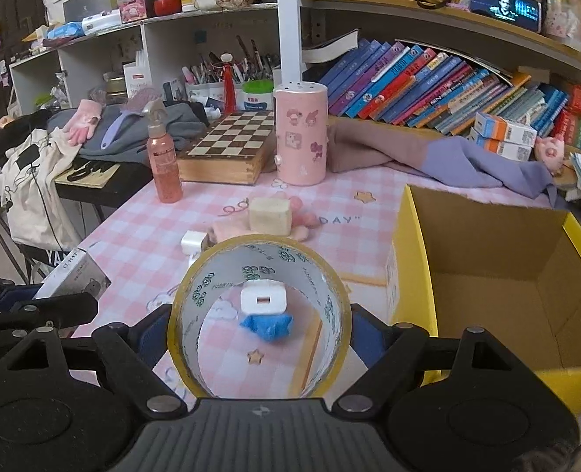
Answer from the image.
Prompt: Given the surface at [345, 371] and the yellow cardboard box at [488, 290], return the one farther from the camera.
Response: the yellow cardboard box at [488, 290]

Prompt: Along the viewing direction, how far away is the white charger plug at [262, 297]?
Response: around 12.0 in

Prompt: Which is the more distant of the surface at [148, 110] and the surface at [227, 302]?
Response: the surface at [148, 110]

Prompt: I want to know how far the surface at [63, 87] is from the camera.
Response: around 35.2 in

